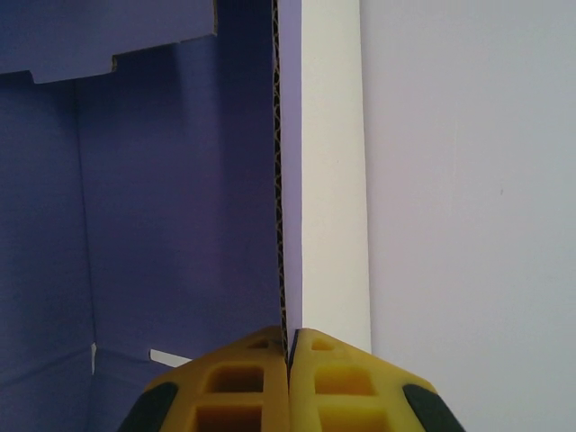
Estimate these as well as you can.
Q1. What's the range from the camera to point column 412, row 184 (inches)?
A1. 19.3 in

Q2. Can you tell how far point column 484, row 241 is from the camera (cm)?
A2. 46.6 cm

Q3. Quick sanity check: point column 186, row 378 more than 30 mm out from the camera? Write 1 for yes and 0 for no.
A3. 1

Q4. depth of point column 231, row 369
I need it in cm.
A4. 7.2 cm

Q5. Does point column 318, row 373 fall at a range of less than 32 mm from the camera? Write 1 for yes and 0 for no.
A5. 0

